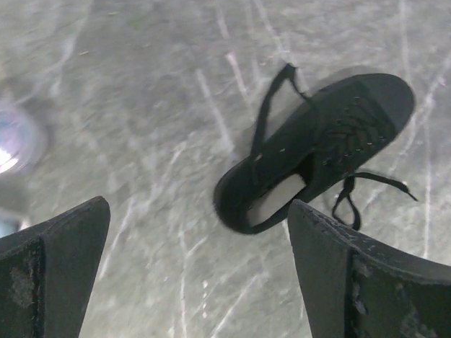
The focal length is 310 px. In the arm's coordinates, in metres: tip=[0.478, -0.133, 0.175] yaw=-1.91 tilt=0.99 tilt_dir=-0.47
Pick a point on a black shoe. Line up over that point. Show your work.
Black shoe: pixel (347, 121)
Spot straight below the gripper: (170, 198)
Error right in the picture ≈ 0.166 m
Error up in the picture ≈ 0.078 m
Picture right, in the arm's axes = (cos(yaw), sin(yaw)) = (cos(-1.91), sin(-1.91)) = (-0.333, -0.943)
Picture up, in the arm's axes = (-sin(yaw), cos(yaw)) = (0.943, -0.333)
Move = error right · picture right + error up · picture up = 0.166 · (-0.333, -0.943) + 0.078 · (0.943, -0.333) = (0.018, -0.183) m
Target = tip + move = (0.478, -0.133) + (0.018, -0.183) = (0.496, -0.316) m
Distance to move = √(0.018² + (-0.183)²) = 0.184 m
Lined up already (within 0.02 m)? 0.184 ≥ 0.02, so no
